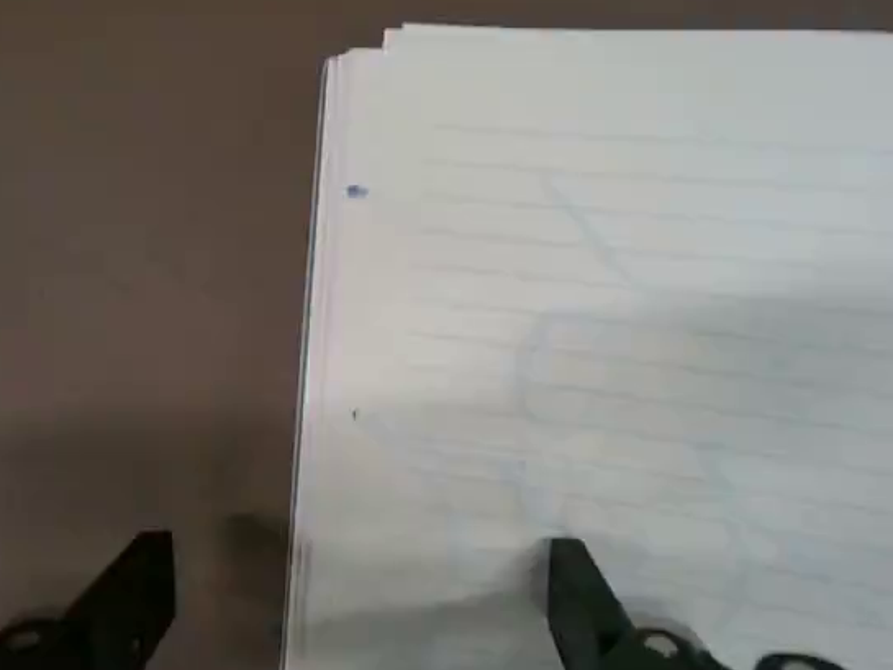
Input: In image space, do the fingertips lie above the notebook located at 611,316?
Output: no
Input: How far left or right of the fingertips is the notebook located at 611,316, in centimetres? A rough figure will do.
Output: 6 centimetres right
